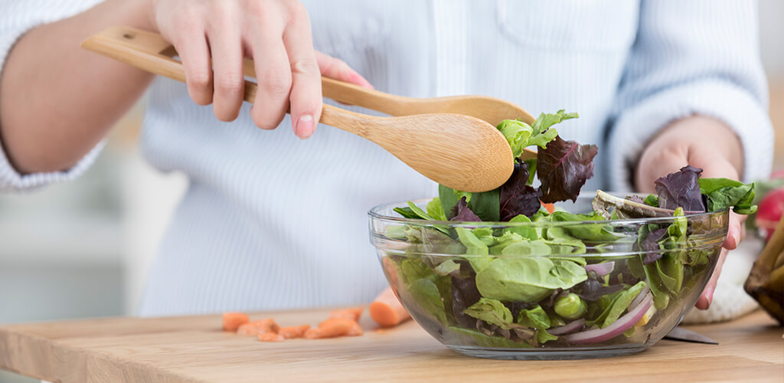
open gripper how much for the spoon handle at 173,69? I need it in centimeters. 2.2 cm
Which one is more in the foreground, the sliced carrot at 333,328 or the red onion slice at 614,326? the red onion slice
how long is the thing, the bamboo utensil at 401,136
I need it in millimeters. 287 mm
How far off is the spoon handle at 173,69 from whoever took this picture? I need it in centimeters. 74.1 cm
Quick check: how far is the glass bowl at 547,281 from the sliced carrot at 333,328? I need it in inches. 8.4 in
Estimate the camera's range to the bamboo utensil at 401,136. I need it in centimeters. 68.1 cm
